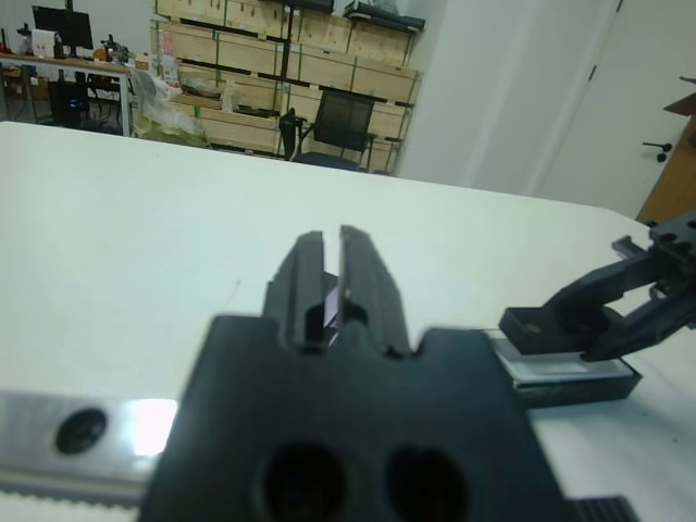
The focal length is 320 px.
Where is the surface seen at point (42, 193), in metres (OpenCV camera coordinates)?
(-0.319, -0.078, 0.349)

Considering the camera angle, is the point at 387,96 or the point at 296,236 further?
the point at 387,96

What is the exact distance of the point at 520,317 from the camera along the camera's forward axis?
0.214 metres

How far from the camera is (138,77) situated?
7.570ft

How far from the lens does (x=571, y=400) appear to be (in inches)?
8.24

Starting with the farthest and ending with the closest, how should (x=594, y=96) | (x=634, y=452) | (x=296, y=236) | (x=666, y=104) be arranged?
(x=594, y=96) > (x=666, y=104) > (x=296, y=236) > (x=634, y=452)

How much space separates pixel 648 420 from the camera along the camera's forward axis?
0.210 metres

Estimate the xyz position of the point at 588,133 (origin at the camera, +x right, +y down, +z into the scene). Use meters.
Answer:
(2.091, -1.059, 2.576)

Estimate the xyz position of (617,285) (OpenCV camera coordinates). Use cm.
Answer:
(18.3, 1.4, 20.3)

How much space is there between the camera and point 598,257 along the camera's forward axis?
0.476m

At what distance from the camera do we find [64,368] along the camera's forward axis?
0.569 ft

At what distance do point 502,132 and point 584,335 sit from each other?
321.9 cm

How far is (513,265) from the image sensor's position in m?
0.398

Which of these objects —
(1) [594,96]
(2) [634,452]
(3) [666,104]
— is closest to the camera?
(2) [634,452]

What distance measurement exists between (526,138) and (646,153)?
93.2 centimetres

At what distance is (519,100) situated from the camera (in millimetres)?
2739

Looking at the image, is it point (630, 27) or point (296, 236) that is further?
point (630, 27)

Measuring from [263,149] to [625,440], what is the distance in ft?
10.330

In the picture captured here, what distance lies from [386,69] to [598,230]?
285.8 centimetres

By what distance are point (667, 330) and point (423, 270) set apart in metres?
0.191

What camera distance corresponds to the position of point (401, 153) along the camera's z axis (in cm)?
308.0

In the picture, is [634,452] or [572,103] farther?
[572,103]

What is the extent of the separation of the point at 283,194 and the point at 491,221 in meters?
0.343
